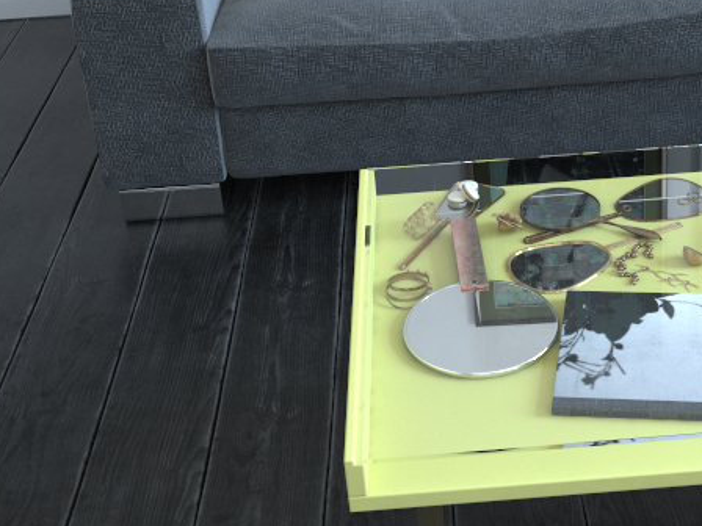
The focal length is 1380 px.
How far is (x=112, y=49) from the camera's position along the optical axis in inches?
95.7

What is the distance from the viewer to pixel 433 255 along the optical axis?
40.0ft

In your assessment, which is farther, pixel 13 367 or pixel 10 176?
pixel 10 176

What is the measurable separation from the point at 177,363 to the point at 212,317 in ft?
0.43

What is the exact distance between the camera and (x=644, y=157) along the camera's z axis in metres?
12.9

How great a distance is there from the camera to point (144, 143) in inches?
99.4

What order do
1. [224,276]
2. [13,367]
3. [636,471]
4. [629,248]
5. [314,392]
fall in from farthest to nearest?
1. [629,248]
2. [224,276]
3. [13,367]
4. [314,392]
5. [636,471]

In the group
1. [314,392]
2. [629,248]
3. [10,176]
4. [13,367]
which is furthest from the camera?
[629,248]

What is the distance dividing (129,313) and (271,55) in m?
0.50

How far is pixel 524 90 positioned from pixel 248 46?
0.50 m

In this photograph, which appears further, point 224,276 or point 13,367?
point 224,276

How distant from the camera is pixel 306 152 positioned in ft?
8.30

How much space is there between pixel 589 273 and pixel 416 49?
32.0ft

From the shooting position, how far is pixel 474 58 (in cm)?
239

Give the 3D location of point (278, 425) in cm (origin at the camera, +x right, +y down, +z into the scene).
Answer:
(-10, 23, 207)

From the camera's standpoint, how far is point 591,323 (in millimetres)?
11687

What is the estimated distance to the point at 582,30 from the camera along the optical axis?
237 centimetres

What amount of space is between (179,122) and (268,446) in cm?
72

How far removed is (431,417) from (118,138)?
9139 millimetres

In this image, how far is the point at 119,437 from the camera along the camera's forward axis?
209 cm

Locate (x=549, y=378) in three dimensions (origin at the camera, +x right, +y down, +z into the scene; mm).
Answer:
(1649, 954, 11524)

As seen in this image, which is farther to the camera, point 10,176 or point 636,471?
point 10,176

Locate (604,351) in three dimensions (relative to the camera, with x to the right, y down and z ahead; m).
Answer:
(2.12, 0.74, 11.54)
